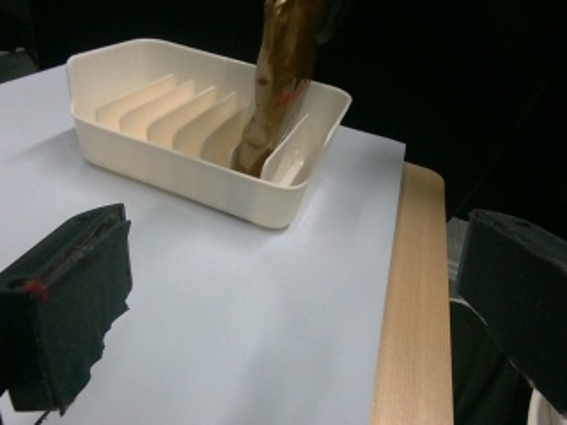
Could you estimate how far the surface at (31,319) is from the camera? It's 58 mm away.
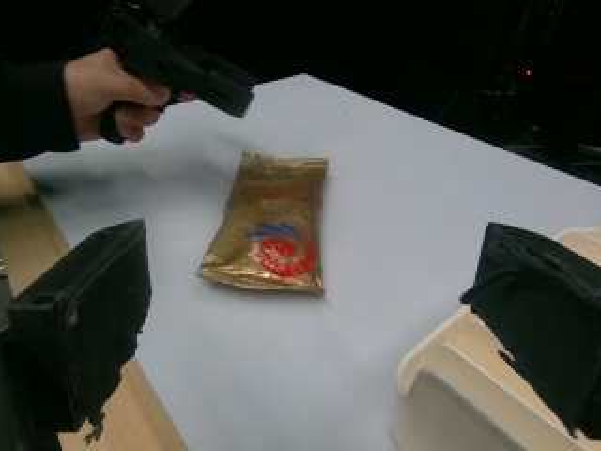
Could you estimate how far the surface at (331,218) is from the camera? It's 394 mm away.
